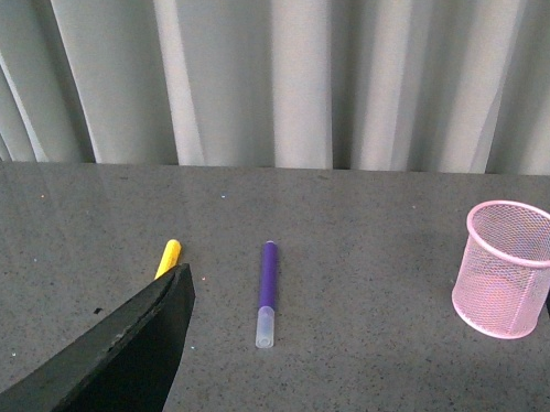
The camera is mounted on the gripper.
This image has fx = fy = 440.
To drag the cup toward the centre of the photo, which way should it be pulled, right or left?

left

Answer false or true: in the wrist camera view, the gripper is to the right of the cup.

false

